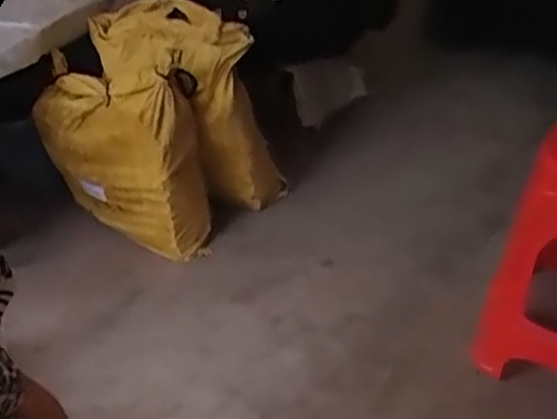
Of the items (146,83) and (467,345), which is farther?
(146,83)

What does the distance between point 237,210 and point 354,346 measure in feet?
2.105

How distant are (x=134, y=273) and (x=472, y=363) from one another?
861 millimetres

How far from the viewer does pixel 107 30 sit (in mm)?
1707

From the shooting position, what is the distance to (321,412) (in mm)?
1296

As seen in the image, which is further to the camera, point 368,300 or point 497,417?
point 368,300

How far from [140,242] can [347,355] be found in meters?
0.625

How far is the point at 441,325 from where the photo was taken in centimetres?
138.8

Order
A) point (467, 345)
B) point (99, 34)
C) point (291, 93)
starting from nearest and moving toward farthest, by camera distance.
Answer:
point (467, 345)
point (99, 34)
point (291, 93)

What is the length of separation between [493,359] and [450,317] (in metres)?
0.123

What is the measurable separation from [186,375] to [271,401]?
205mm

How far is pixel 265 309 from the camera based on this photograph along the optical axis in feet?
5.164

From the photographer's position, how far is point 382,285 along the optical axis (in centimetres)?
148.4

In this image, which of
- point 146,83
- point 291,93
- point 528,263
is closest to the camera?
point 528,263

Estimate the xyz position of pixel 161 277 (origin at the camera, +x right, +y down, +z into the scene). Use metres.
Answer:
(-0.299, 0.173, 1.703)

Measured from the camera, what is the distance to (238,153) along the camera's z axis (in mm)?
1701

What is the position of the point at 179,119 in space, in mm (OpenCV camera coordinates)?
(-237, -217, 1599)

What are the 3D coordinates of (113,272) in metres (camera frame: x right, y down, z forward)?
(-0.424, 0.161, 1.723)

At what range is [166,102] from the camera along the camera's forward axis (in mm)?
1537

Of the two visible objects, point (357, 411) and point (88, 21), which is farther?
point (88, 21)

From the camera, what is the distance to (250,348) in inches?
58.64

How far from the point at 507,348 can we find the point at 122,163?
93.1cm

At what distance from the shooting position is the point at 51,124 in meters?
1.619
